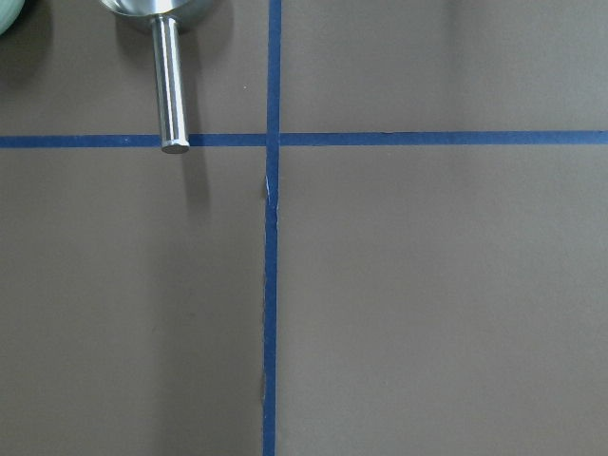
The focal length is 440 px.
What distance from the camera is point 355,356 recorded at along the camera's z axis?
335 mm

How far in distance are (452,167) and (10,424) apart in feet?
1.33

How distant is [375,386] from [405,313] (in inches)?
2.35

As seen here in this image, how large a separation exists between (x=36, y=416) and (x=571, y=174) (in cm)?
45.8

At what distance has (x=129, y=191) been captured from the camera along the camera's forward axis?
1.153 feet

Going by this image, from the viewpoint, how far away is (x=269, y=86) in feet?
1.13

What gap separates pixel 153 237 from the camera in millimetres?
349

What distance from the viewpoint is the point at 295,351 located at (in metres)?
0.34

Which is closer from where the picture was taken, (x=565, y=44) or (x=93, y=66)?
(x=565, y=44)

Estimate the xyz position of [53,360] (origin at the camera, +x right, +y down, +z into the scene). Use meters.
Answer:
(-0.202, 0.108, 0.352)

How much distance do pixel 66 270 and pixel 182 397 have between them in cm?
13.8

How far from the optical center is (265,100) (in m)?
0.34

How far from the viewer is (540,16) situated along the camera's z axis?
1.091ft

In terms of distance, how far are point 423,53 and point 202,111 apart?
177 millimetres

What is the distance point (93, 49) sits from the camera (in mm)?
357

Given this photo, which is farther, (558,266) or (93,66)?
(93,66)

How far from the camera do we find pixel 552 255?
0.33 metres

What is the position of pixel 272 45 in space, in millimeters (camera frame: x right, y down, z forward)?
(-26, -143, 346)

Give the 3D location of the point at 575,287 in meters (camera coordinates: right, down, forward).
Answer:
(0.200, 0.045, 0.325)

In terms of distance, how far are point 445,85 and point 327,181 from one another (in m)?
0.12
